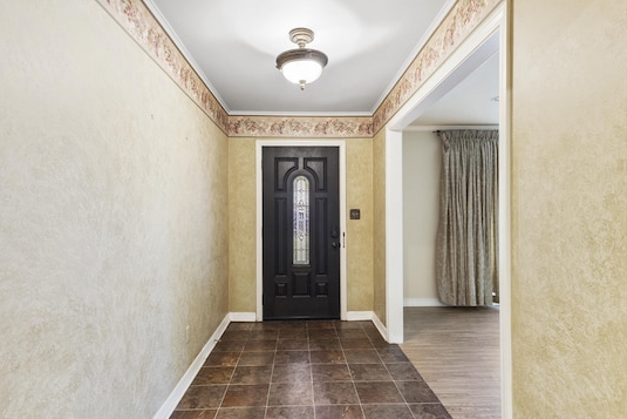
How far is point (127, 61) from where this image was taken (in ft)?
5.49

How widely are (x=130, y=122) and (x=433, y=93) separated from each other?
1.86m

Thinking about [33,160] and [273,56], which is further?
[273,56]

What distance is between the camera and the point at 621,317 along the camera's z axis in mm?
898

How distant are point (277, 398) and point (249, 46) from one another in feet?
8.12

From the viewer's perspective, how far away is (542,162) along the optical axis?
3.95 feet

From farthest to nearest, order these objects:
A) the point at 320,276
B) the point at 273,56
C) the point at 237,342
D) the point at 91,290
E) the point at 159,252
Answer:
the point at 320,276 → the point at 237,342 → the point at 273,56 → the point at 159,252 → the point at 91,290

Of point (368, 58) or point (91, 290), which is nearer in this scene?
point (91, 290)

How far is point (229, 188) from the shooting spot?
13.2 ft

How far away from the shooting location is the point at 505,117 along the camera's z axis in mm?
1398

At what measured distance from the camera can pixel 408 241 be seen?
4779mm

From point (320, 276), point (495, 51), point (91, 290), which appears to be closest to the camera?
point (91, 290)

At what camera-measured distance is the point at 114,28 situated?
5.08ft

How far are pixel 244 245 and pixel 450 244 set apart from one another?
2.76m

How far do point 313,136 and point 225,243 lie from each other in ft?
5.30

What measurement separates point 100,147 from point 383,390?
7.75ft

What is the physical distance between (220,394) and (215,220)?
1.63 m

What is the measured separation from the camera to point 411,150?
15.7 feet

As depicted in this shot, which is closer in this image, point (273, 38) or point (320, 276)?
point (273, 38)

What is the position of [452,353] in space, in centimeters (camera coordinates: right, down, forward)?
(129, 134, 311)

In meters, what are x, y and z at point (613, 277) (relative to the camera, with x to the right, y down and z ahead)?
(0.82, 0.19, 0.92)

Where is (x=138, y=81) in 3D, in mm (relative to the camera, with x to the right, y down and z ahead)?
(-922, -672, 1792)

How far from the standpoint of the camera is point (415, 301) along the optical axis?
473 centimetres
